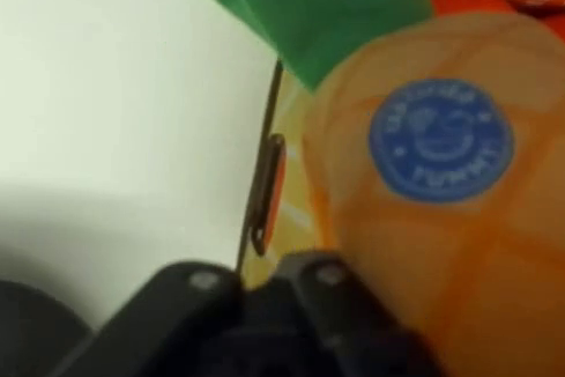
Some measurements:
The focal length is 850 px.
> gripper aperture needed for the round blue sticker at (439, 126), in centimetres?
Close to 2.1 cm.
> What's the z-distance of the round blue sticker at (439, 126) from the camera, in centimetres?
About 13.1 cm from the camera.
